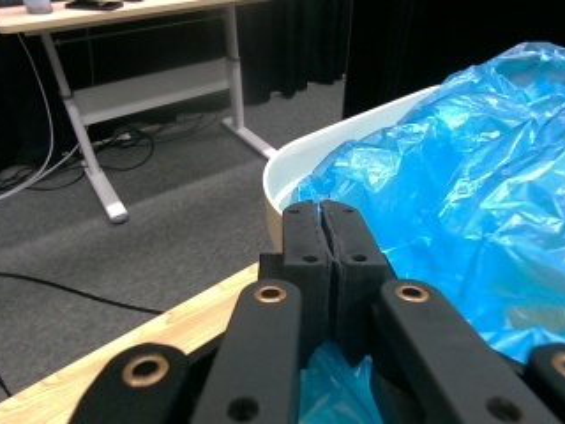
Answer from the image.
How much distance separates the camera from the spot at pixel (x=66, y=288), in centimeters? About 123.7 cm.
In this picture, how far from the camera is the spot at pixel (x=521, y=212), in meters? Depth: 0.113 m.
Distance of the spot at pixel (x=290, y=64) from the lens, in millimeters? 2275 mm.
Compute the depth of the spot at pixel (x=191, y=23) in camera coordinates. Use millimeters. That's 1773 mm.
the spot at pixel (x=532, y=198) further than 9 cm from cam Yes
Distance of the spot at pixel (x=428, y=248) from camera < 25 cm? Yes
